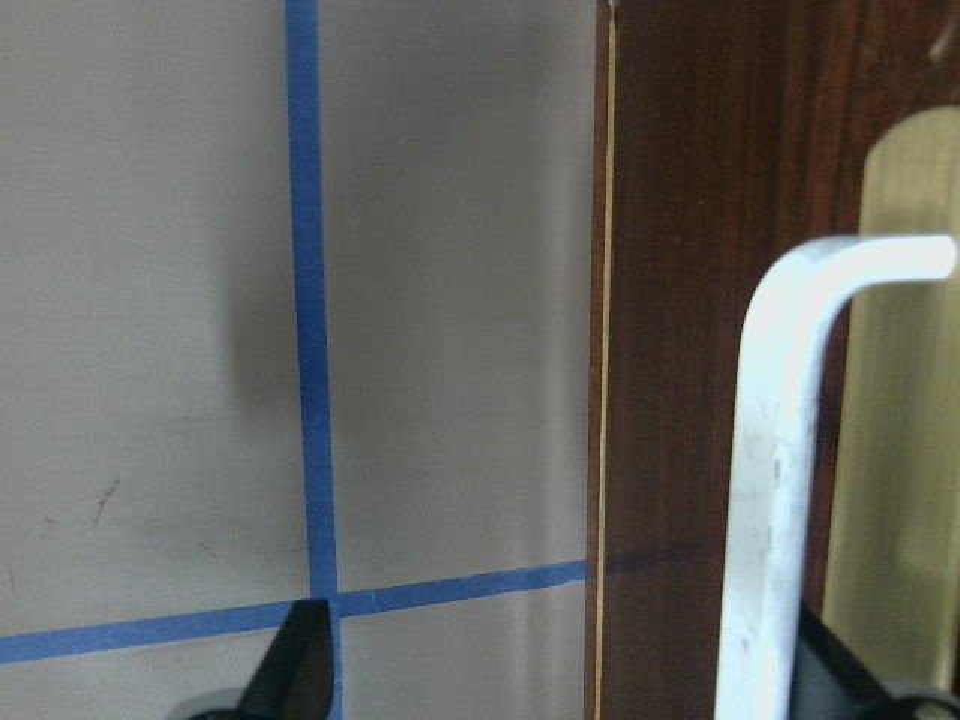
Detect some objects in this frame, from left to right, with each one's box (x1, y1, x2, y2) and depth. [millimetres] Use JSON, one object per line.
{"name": "blue tape", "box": [0, 603, 291, 664], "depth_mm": 239}
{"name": "blue tape", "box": [285, 0, 342, 720], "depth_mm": 261}
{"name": "blue tape", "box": [339, 561, 586, 618], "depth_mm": 275}
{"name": "dark brown wooden door", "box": [585, 0, 960, 720], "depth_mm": 186}
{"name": "white door handle", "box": [714, 236, 957, 720], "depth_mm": 122}

